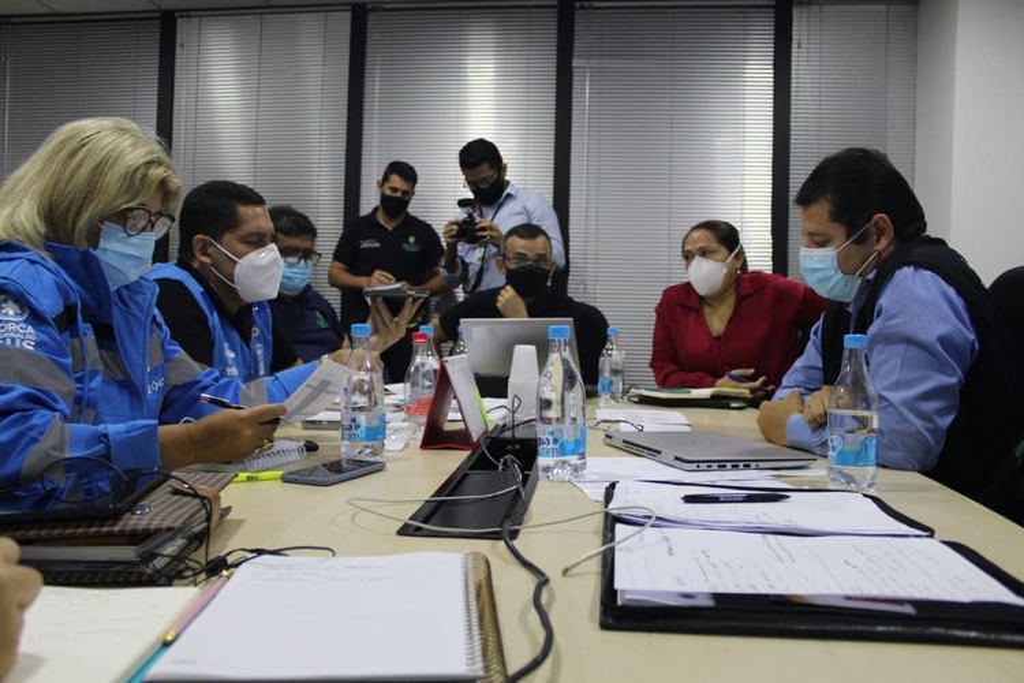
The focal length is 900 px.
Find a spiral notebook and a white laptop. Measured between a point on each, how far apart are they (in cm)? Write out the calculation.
Spiral notebook: pixel (260, 459), depth ≈ 113.7 cm
White laptop: pixel (706, 451), depth ≈ 113.9 cm
Difference in the image plane ≈ 56.6 cm
Depth difference = 113.9 - 113.7 = 0.2 cm
Total distance = √(difference in the image plane² + depth difference²) = √(56.6² + 0.2²) = 56.6 cm
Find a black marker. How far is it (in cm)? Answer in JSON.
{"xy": [735, 497], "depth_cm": 91.7}
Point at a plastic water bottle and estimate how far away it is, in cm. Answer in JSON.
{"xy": [854, 421], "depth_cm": 106.8}
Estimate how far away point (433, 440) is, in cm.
128.4
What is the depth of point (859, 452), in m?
1.03
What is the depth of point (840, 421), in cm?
107.6
